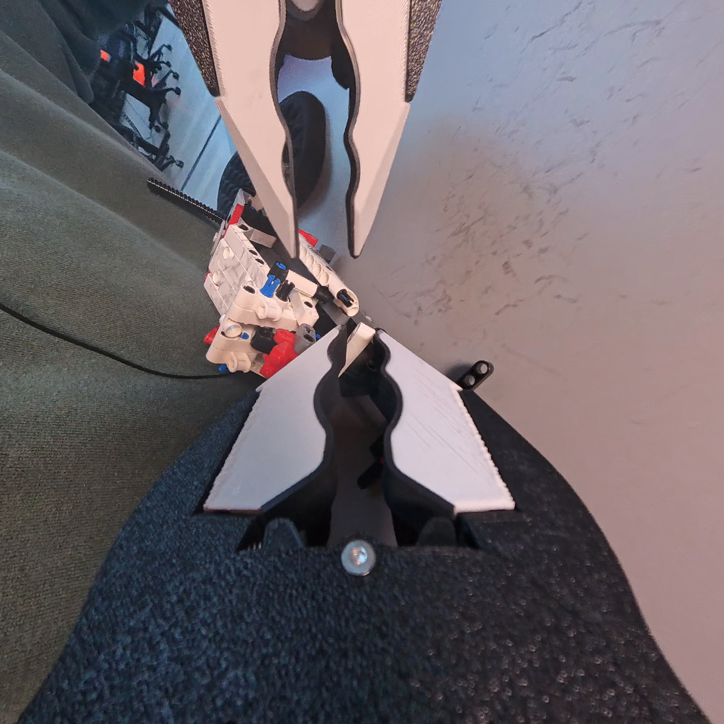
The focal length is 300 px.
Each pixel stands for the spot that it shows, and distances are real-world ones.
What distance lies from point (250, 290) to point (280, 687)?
12.1 centimetres

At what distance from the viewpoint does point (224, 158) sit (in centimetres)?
234.4

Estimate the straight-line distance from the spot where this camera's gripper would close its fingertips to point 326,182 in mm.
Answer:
188

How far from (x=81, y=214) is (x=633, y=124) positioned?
27.1cm

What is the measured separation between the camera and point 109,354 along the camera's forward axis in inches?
5.57

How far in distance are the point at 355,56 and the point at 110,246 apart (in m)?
0.155

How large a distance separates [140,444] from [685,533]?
0.210 meters

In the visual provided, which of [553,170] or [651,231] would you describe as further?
[553,170]

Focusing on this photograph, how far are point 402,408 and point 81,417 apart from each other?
12.6cm

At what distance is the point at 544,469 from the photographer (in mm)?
71

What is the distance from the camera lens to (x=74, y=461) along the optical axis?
0.112 metres

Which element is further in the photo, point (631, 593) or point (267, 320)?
point (267, 320)

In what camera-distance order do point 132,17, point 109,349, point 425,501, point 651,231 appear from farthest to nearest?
point 132,17
point 109,349
point 651,231
point 425,501

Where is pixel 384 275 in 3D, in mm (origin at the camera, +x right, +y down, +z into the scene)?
(15, -59, 209)

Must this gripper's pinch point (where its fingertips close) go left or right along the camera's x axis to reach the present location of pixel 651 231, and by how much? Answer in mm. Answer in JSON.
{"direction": "right", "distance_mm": 116}

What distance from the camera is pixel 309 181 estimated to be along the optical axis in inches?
10.78

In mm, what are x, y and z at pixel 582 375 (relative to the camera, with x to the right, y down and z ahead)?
(94, 6, 129)

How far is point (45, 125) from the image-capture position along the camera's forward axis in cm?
17.2

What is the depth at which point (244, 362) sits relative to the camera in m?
0.141

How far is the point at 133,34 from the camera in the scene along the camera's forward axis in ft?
11.092

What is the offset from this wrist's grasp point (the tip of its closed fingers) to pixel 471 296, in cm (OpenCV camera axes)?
(6.0, -2.1, 1.4)

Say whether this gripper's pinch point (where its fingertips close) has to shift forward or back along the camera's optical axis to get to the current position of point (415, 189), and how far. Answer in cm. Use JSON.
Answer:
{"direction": "forward", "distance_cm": 5.0}

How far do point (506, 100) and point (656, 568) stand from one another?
23.0 cm

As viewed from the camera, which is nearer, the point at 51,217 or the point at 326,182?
the point at 51,217

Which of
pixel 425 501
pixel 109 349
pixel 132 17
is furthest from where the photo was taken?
pixel 132 17

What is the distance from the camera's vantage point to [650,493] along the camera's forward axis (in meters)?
0.110

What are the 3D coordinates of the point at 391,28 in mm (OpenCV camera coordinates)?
(11, -119, 109)
